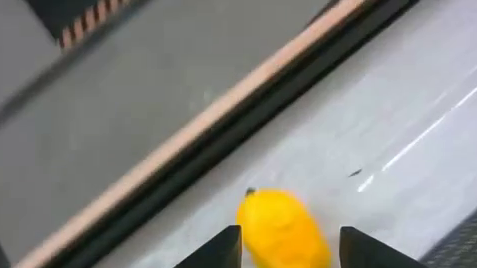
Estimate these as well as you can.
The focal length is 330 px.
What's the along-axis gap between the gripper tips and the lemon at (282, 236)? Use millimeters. Looks like 72 mm.
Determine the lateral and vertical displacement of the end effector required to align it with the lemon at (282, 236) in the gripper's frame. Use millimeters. Move 2 mm right and 39 mm down.
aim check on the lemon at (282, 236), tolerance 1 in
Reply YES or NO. NO
